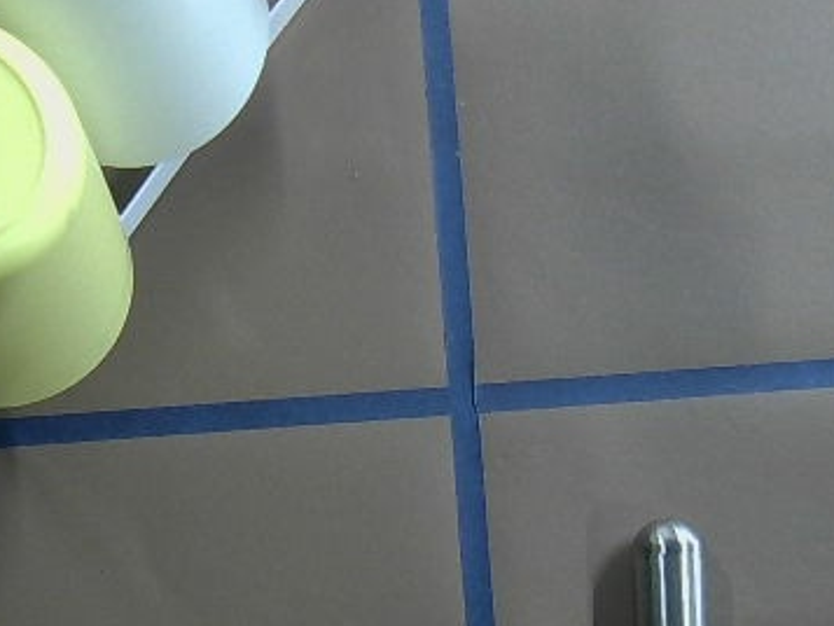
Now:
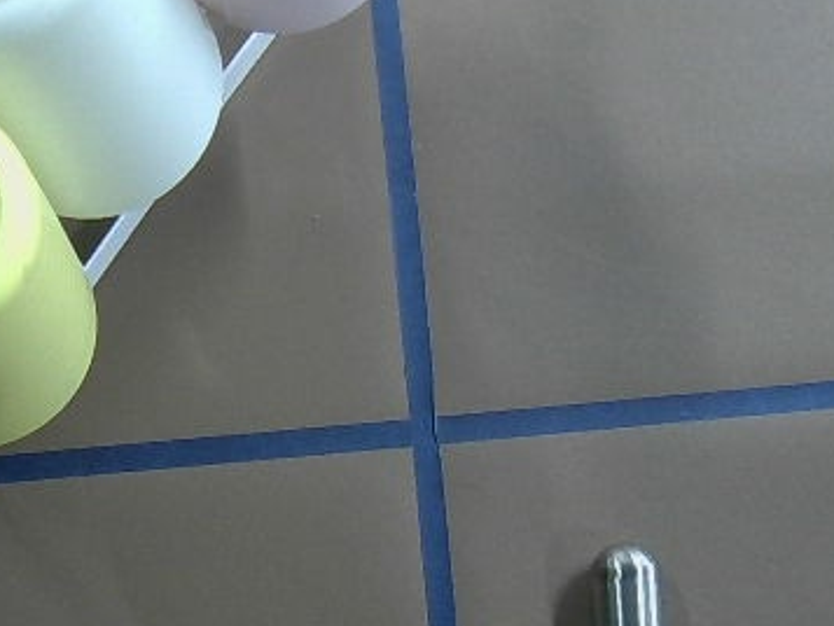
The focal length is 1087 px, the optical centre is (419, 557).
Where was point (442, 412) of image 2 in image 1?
[482, 380]
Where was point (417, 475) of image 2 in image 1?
[455, 444]
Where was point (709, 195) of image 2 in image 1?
[762, 159]
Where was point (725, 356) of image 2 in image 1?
[775, 327]
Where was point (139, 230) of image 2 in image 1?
[175, 181]
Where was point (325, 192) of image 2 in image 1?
[365, 149]
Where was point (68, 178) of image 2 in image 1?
[109, 122]
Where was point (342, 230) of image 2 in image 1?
[382, 188]
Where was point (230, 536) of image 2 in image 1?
[261, 504]
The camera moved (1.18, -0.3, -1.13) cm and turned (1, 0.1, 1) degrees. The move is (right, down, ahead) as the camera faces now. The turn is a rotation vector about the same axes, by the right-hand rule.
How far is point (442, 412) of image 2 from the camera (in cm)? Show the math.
Same point in image 1: (482, 380)
Lens distortion: small
Corrected for the turn = (482, 380) rotated by (-1, -0.1, -1) degrees = (477, 398)
Disparity in x = 477 - 442 = 35 px
Pixels from centre = 477 - 419 = 58 px
Depth = (focal length × move right - pixels from centre × move ahead) / disparity = (1087 × 1.18 - 58 × (-1.13)) / 35 = (1282.66 - (-65.54)) / 35 = 1348.2 / 35 = 38.5 cm
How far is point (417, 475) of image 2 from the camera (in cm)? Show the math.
Same point in image 1: (455, 444)
Lens distortion: small
Corrected for the turn = (455, 444) rotated by (-1, -0.1, -1) degrees = (451, 463)
Disparity in x = 451 - 417 = 34 px
Pixels from centre = 451 - 419 = 32 px
Depth = (focal length × move right - pixels from centre × move ahead) / disparity = (1087 × 1.18 - 32 × (-1.13)) / 34 = (1282.66 - (-36.16)) / 34 = 1318.82 / 34 = 38.8 cm
